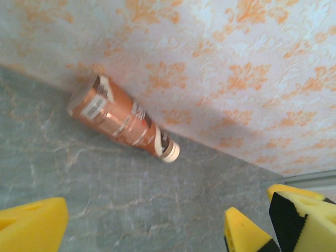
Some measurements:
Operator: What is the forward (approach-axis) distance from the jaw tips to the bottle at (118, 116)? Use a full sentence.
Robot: Depth-wise, along the approach, the bottle at (118, 116) lies in front of the fingers by 0.143 m.
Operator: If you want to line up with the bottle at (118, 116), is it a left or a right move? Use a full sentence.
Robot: Aligning the TCP with the bottle at (118, 116) requires a shift to the left.
